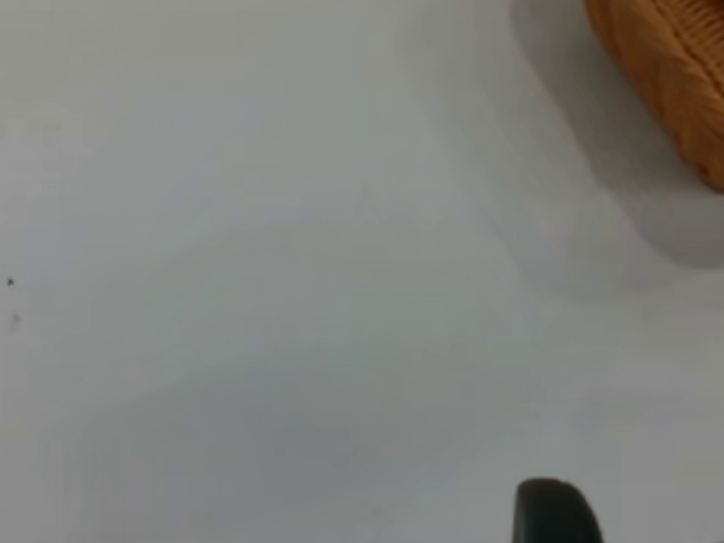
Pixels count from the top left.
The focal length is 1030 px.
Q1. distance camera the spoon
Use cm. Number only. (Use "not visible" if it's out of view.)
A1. not visible

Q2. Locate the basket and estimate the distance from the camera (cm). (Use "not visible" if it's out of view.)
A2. <689, 64>, 35.4 centimeters

